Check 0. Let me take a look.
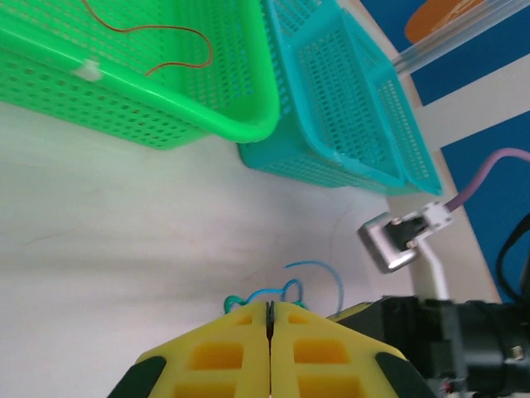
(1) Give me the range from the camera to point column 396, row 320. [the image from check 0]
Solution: 0.216 m
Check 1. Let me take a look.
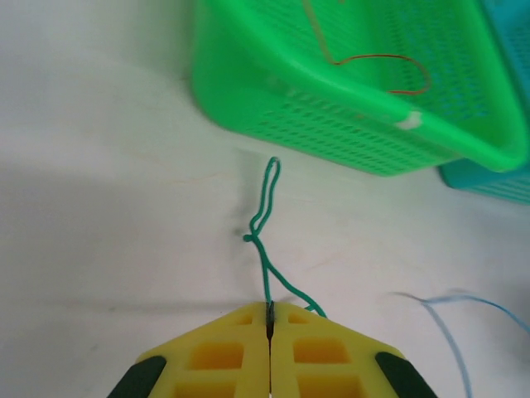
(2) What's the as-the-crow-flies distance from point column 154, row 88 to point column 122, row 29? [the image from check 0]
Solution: 0.171 m
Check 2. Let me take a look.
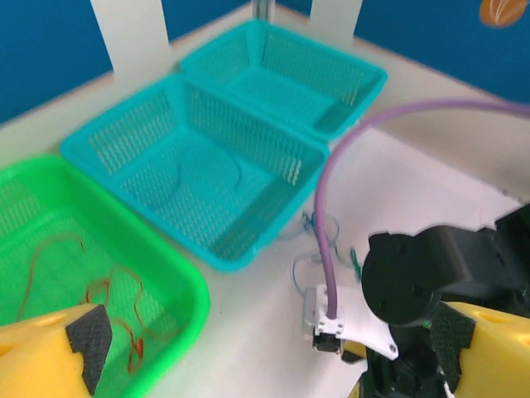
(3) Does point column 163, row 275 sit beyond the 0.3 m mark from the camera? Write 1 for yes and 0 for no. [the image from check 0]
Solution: 0
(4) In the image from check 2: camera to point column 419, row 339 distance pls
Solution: 0.257 m
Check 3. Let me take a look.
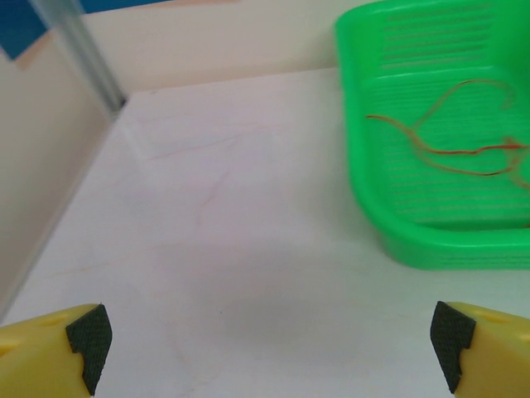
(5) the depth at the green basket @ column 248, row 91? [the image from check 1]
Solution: 0.167 m
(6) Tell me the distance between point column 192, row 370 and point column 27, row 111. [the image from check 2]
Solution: 0.441 m
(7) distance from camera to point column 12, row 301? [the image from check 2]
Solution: 0.438 m
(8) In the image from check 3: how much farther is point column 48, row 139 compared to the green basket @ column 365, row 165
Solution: 0.213 m
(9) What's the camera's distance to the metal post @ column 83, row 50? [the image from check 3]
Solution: 0.511 m
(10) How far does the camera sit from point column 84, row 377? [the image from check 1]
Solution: 0.134 m
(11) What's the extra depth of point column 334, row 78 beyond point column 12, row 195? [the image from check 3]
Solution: 0.097 m
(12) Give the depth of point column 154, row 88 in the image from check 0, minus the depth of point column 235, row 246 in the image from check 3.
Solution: -0.161 m
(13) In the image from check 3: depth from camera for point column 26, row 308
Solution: 0.322 m
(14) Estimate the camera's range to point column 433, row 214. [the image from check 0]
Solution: 0.228 m
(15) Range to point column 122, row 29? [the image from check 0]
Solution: 0.292 m
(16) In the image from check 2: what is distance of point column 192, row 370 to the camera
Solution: 0.411 m
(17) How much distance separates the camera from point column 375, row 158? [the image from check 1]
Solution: 0.234 m
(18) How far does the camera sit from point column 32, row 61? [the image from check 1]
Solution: 0.169 m
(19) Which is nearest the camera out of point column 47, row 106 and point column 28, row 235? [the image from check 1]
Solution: point column 28, row 235
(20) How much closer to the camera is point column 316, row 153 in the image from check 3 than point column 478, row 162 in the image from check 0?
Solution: 0.275 m
